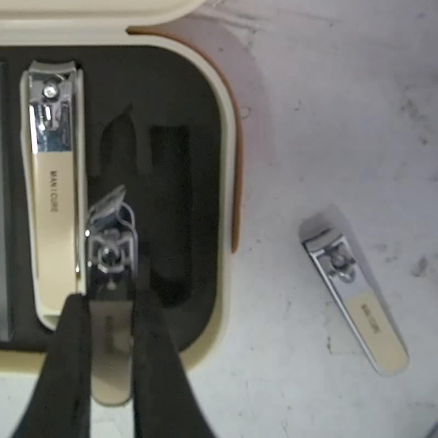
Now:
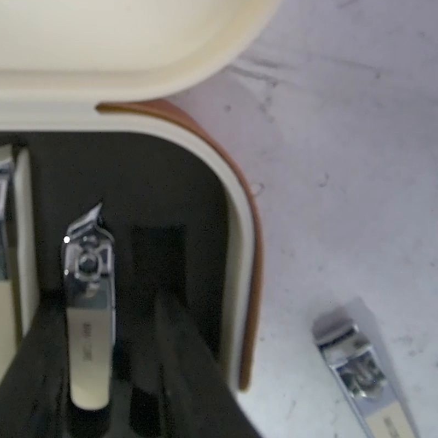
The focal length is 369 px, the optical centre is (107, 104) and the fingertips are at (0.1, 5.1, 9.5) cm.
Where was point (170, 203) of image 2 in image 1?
[177, 106]
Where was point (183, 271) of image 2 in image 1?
[189, 163]
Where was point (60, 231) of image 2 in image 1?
[100, 130]
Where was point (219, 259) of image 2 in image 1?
[215, 153]
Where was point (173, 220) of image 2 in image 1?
[179, 120]
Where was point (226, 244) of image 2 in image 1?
[220, 140]
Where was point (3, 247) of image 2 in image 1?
[69, 126]
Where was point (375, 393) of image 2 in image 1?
[347, 274]
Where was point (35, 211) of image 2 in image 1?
[87, 109]
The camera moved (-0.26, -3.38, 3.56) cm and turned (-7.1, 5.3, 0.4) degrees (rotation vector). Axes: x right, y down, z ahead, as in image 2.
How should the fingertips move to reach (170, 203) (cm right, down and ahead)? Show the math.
In image 1: (177, 106)
Lens distortion: small
Without the rotation = (177, 106) rotated by (7.1, -5.3, -0.4) degrees = (142, 60)
Disparity in y = 60 - 203 = -143 px
Pixels from centre = 60 - 104 = -44 px
Depth = (focal length * move down - pixels from centre * move ahead) / disparity = (369 * (-3.38) - (-44) * 3.56) / (-143) = (-1247.22 - (-156.64)) / (-143) = -1090.58 / (-143) = 7.6 cm
Right of the camera = (x - centre x) * depth / focal length = (170 - 107) * 7.6 / 369 = 1.3 cm
Down from the camera = (y - centre y) * depth / focal length = (203 - 104) * 7.6 / 369 = 2.0 cm
From the fingertips = (right, down, depth) - fingertips = (1.3, 2.0, 7.6) - (0.1, 5.1, 9.5) = (1.2, -3.1, -1.9) cm
Between the fingers? no
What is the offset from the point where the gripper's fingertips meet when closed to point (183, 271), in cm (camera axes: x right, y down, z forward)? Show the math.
In image 1: (189, 163)
Lens distortion: small
Without the rotation = (189, 163) rotated by (7.1, -5.3, -0.4) degrees = (153, 116)
Disparity in y = 116 - 271 = -155 px
Pixels from centre = 116 - 104 = 12 px
Depth = (focal length * move down - pixels from centre * move ahead) / disparity = (369 * (-3.38) - 12 * 3.56) / (-155) = (-1247.22 - 42.72) / (-155) = -1289.94 / (-155) = 8.3 cm
Right of the camera ~ 1.7 cm
Down from the camera ~ 3.5 cm
From the fingertips = (right, down, depth) - fingertips = (1.7, 3.5, 8.3) - (0.1, 5.1, 9.5) = (1.6, -1.6, -1.2) cm
Between the fingers? no
